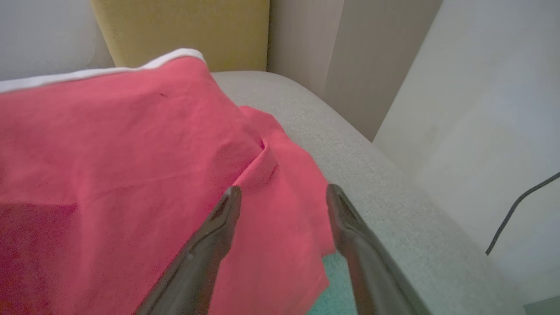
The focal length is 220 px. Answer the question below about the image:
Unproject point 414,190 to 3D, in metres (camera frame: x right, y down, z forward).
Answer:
(0.132, 0.015, 0.211)

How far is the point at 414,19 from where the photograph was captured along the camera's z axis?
0.37 meters

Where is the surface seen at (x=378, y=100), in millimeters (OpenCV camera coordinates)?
(228, -172, 497)

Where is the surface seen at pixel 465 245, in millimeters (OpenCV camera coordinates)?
(154, 59, 174)

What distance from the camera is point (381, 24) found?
344 millimetres

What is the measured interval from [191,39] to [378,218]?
0.42 metres

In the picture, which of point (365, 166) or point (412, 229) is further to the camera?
point (365, 166)

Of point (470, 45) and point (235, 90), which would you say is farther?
point (470, 45)

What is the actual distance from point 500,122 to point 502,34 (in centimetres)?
14.2

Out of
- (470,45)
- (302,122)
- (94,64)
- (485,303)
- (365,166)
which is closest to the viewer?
(485,303)

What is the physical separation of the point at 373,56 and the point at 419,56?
14.0 centimetres

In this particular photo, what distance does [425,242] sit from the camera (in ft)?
0.57

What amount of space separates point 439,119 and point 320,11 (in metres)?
0.33

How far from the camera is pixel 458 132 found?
42.9cm

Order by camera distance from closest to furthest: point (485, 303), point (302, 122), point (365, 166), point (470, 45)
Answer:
point (485, 303) → point (365, 166) → point (302, 122) → point (470, 45)

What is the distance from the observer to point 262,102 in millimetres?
297

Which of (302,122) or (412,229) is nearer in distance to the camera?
(412,229)

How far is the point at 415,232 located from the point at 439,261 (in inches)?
1.07

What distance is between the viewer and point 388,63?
417mm

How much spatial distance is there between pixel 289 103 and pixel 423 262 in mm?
239

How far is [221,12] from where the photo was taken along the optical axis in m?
0.38

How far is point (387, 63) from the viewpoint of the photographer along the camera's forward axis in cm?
41.5

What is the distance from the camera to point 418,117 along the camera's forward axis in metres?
0.49
